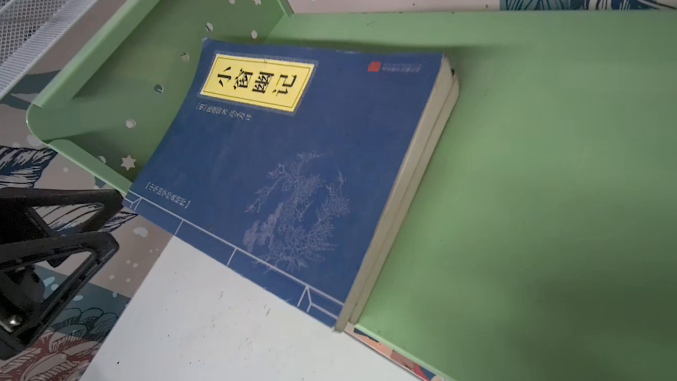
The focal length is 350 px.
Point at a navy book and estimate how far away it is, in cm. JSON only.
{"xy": [289, 175], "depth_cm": 18.0}
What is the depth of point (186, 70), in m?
0.259
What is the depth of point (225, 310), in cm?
53.4
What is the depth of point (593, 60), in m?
0.174
